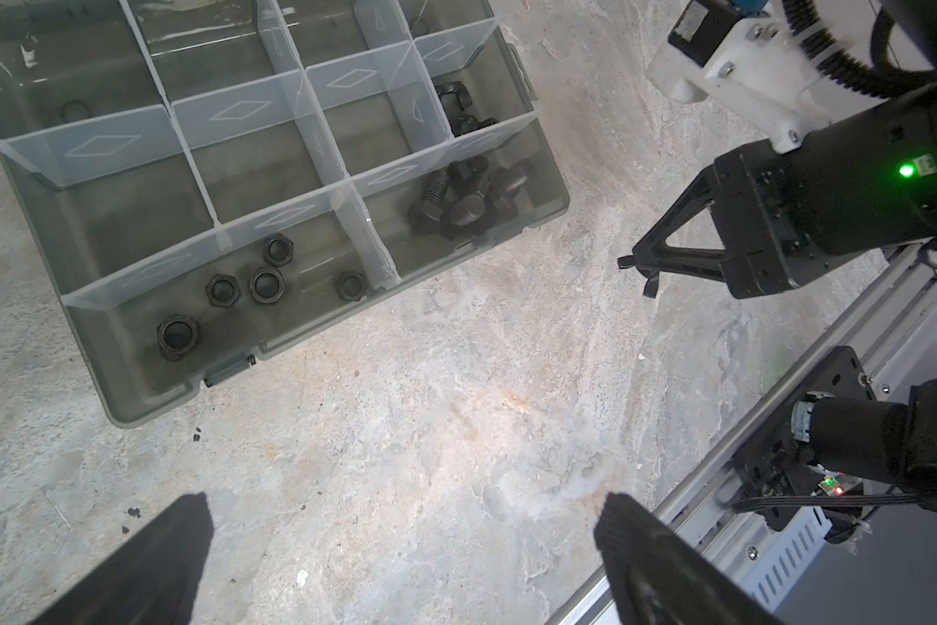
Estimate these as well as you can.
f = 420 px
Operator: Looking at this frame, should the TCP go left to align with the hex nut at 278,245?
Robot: yes
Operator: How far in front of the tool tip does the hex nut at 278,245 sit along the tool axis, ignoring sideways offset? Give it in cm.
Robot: 18.2 centimeters
